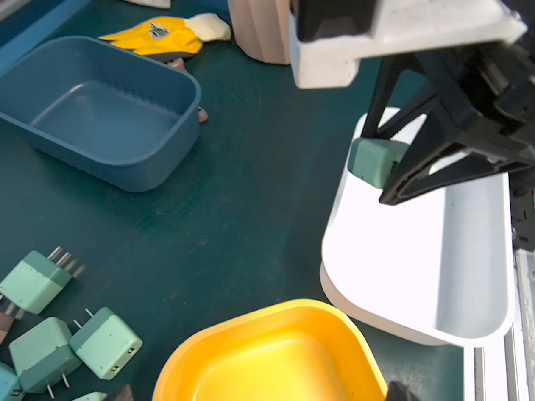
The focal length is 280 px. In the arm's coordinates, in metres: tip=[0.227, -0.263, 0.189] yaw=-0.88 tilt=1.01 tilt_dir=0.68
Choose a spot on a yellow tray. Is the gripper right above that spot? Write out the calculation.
Yellow tray: at (271, 386)
Going straight down, the gripper lands at: (256, 394)
Error right in the image: about 0.012 m
Error up in the image: about 0.005 m
Image right, in the arm's axes = (cos(yaw), sin(yaw)) = (cos(-0.88), sin(-0.88)) = (0.637, -0.771)
Image up, in the arm's axes = (-sin(yaw), cos(yaw)) = (0.771, 0.637)
Move = error right * image right + error up * image up = 0.012 * (0.637, -0.771) + 0.005 * (0.771, 0.637) = (0.011, -0.006) m
New position = tip + move = (0.227, -0.263) + (0.011, -0.006) = (0.238, -0.269) m
Distance to move = sqrt(0.011^2 + (-0.006)^2) = 0.013 m
Lined up (within 0.02 m)? 0.013 < 0.02, so yes
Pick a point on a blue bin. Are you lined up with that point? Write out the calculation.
Blue bin: at (101, 107)
Going straight down, the gripper lands at: (256, 394)
Error right in the image: about -0.220 m
Error up in the image: about 0.331 m
Image right, in the arm's axes = (cos(yaw), sin(yaw)) = (cos(-0.88), sin(-0.88)) = (0.637, -0.771)
Image up, in the arm's axes = (-sin(yaw), cos(yaw)) = (0.771, 0.637)
Move = error right * image right + error up * image up = -0.220 * (0.637, -0.771) + 0.331 * (0.771, 0.637) = (0.115, 0.380) m
New position = tip + move = (0.227, -0.263) + (0.115, 0.380) = (0.342, 0.117) m
Distance to move = sqrt(0.115^2 + 0.380^2) = 0.397 m
Lined up (within 0.02 m)? 0.397 >= 0.02, so no
